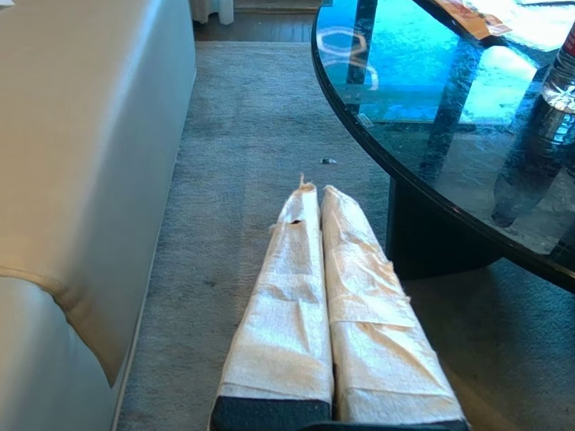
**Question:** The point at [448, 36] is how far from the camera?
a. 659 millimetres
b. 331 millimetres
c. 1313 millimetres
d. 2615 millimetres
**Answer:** a

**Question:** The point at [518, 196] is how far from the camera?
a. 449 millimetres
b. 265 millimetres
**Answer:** a

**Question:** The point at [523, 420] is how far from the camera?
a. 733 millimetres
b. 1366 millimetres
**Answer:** a

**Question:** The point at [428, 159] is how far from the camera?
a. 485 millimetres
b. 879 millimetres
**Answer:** a

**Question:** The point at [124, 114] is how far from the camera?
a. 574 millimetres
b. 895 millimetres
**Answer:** a

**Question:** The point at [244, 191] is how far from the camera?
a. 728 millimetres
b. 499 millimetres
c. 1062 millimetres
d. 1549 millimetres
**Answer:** c

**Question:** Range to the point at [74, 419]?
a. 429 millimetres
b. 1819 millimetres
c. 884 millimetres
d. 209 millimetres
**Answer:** a

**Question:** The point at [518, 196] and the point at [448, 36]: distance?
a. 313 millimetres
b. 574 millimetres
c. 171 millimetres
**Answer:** a

